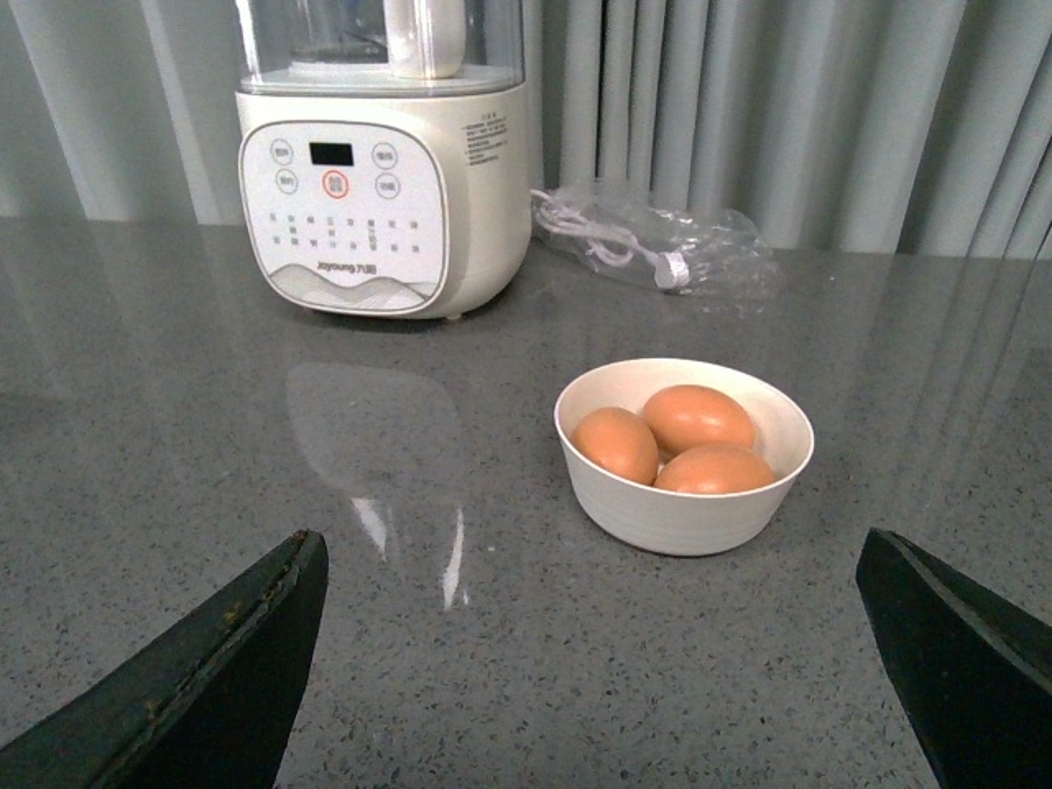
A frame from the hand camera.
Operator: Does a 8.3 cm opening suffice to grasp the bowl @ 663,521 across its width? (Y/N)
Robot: N
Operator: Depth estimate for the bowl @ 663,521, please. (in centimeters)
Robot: roughly 27.2 cm
